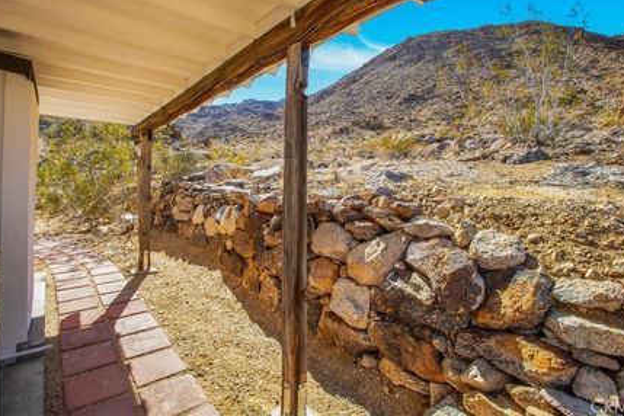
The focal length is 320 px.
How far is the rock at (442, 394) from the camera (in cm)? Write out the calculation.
Edges: (429, 391), (453, 391)
Physical span ≈ 15.3 cm
Apparent span = 453 - 429 = 24 px
Depth = focal length * physical span / apparent span = 320 * 15.3 / 24 = 204.0 cm
